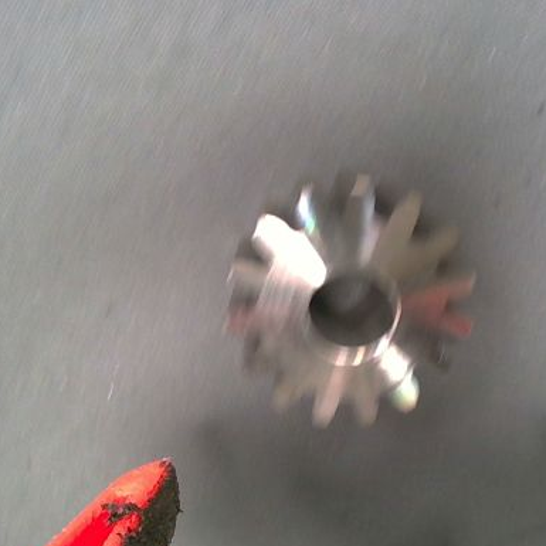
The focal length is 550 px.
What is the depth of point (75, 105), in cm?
9.7
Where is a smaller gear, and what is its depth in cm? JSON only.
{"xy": [342, 301], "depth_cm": 10.1}
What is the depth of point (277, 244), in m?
0.09
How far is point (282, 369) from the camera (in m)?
0.10
